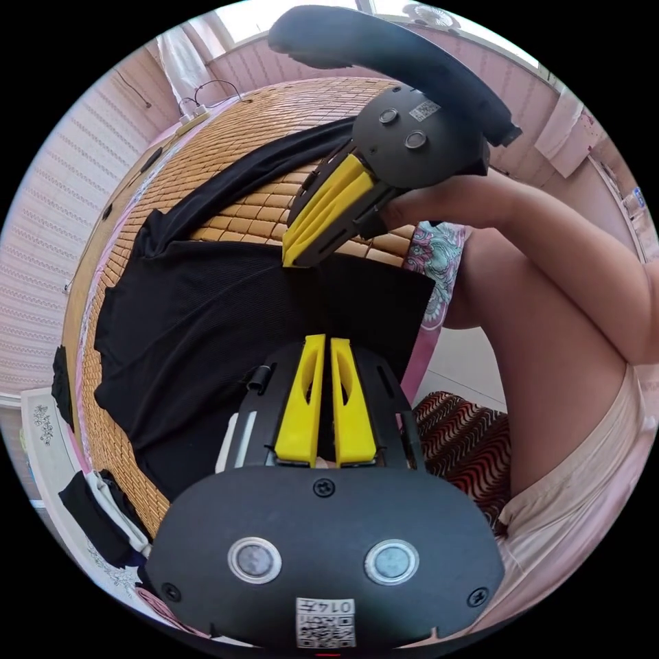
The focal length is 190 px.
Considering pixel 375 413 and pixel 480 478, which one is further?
pixel 480 478

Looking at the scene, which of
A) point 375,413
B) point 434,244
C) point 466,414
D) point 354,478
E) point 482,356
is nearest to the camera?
point 354,478

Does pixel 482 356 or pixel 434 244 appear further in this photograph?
pixel 482 356

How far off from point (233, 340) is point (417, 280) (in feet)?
0.763

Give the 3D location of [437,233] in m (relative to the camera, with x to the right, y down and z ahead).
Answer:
(0.144, -0.138, 0.219)

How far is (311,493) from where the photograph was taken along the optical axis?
4.3 centimetres

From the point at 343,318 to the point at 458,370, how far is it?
0.818 meters

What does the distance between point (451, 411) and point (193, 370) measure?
0.668m

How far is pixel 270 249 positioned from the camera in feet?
0.744

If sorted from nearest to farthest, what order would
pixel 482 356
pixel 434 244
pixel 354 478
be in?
pixel 354 478 < pixel 434 244 < pixel 482 356

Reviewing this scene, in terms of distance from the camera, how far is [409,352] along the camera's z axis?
0.202 m

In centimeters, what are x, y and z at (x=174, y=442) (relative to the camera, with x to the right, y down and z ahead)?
(-26.6, 18.1, 22.9)

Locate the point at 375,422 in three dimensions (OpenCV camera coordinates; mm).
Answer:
(17, 34, 71)

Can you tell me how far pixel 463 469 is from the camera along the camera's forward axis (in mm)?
296

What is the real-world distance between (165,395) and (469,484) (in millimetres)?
575

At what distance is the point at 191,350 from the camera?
0.765 feet

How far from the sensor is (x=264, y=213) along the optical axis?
0.833ft

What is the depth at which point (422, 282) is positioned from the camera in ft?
0.647

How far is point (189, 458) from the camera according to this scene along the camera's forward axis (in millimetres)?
223

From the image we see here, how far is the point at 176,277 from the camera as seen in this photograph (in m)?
0.255

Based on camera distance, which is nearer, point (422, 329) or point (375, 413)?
point (375, 413)

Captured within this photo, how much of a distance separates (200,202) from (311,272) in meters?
0.310

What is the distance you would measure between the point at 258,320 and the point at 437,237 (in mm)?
259
